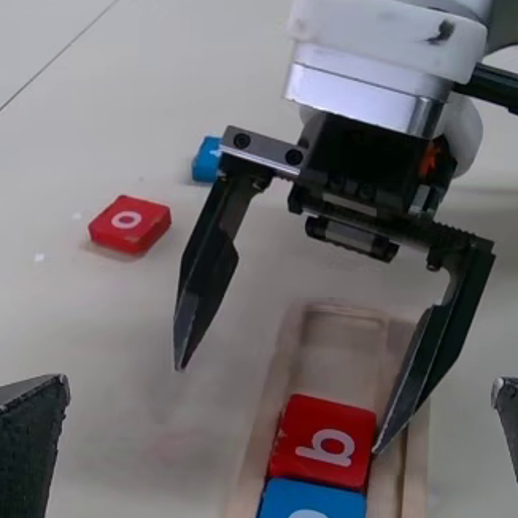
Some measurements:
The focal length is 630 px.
Imagine someone sliding the blue block at pixel (x=204, y=164) over to the wooden tray at pixel (x=339, y=351). Right or left, in the image?
Answer:
Right.
Looking through the camera, how would the red letter block at pixel (x=131, y=224) have to move, left/right, up/down and forward/back, to end up at the wooden tray at pixel (x=339, y=351)? Answer in centimetres.
Answer:
8.8 cm right, then 6.0 cm down, then 4.8 cm back.
With fingers that open to 6 cm, is the red letter block at pixel (x=131, y=224) narrow enough for the gripper to close around it? (yes/no)
Answer:
Yes.
